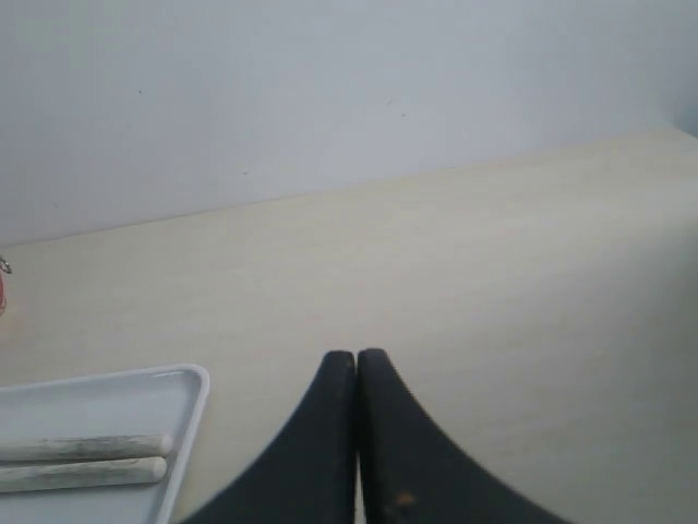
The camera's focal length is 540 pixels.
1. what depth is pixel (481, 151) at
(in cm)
Approx. 68.1 centimetres
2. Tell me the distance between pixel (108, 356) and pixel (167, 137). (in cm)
Approx. 29.9 centimetres
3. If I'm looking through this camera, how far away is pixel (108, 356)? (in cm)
Approx. 47.1 centimetres
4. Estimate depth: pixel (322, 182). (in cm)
Approx. 69.7 centimetres
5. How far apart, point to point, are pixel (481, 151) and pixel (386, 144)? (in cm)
Approx. 12.1 centimetres
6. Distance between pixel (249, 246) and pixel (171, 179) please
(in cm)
Approx. 16.4 centimetres
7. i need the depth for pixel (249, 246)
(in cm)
Approx. 61.0 centimetres
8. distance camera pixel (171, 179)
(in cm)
Approx. 69.2 centimetres
